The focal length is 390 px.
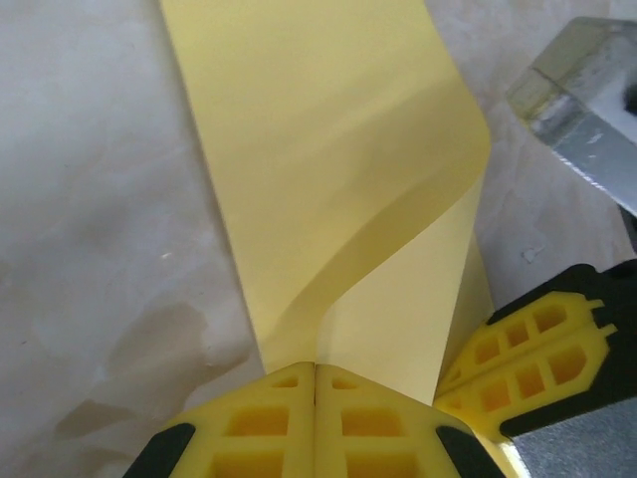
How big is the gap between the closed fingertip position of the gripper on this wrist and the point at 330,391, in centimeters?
1.9

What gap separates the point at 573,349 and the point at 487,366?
0.028m

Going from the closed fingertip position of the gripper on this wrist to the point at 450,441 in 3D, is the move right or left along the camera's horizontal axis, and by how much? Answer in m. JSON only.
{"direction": "right", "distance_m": 0.021}

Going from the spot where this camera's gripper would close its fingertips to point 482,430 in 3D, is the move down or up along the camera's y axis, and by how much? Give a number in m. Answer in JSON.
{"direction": "down", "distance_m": 0.019}

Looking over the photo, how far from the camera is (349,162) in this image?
13.3 centimetres

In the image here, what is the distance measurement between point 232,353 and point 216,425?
0.145ft

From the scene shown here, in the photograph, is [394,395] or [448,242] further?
[448,242]

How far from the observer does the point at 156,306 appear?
10.0 cm

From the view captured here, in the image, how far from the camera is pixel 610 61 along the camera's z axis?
0.208ft

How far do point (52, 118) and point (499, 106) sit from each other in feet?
0.549

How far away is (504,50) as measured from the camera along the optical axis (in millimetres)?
176

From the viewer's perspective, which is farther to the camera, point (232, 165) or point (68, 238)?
point (232, 165)

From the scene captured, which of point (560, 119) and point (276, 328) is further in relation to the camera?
point (276, 328)

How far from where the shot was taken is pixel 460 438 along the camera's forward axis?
0.061 metres

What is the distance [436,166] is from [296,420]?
4.63 inches

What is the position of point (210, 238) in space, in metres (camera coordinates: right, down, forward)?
(-0.028, -0.001, 0.107)

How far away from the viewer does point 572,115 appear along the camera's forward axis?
0.223 ft

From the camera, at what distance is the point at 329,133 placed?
13.0 cm

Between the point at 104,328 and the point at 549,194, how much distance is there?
0.633 feet

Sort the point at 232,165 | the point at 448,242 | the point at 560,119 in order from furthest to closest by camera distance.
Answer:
1. the point at 448,242
2. the point at 232,165
3. the point at 560,119

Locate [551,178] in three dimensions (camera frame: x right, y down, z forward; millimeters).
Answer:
(116, -31, 187)

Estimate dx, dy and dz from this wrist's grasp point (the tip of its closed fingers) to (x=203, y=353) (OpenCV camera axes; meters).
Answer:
(-0.030, -0.005, 0.011)

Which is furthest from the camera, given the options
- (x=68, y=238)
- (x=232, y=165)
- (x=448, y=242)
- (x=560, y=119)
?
(x=448, y=242)

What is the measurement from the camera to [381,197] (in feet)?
0.454

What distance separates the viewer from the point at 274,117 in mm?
120

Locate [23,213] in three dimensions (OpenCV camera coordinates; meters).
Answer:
(-0.065, -0.006, 0.087)

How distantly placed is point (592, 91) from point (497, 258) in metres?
0.109
